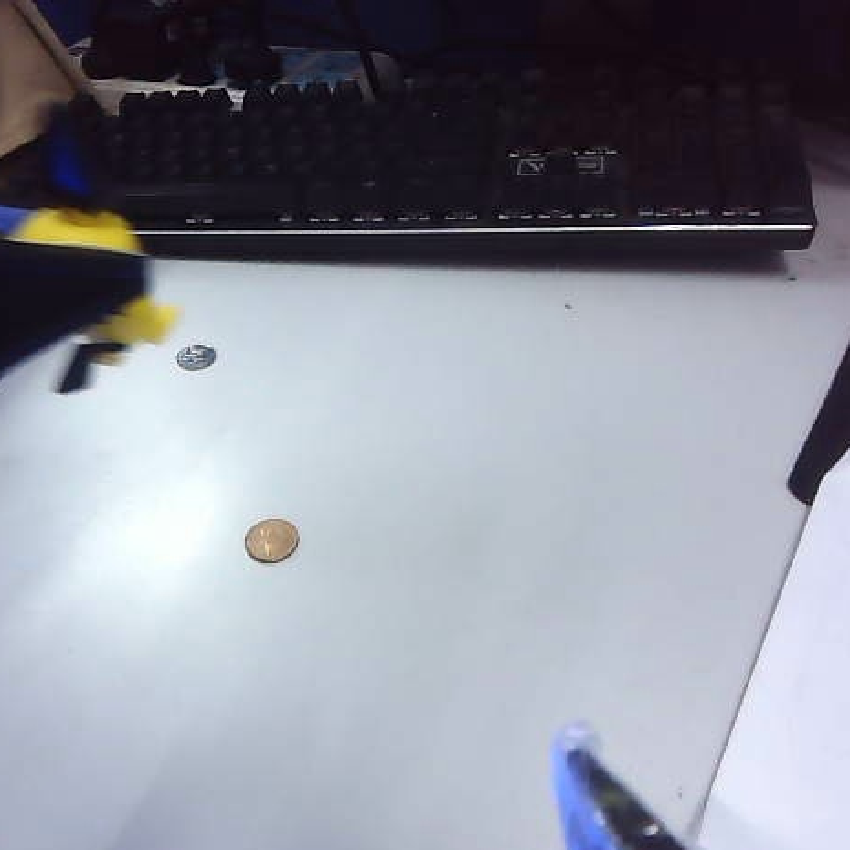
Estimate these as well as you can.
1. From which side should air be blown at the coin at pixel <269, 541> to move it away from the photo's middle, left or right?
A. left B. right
B. right
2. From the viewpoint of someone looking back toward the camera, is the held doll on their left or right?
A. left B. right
B. right
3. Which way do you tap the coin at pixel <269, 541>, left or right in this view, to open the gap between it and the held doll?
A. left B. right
B. right
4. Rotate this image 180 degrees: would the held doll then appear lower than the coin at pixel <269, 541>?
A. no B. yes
B. yes
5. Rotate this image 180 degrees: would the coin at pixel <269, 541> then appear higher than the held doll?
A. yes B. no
A. yes
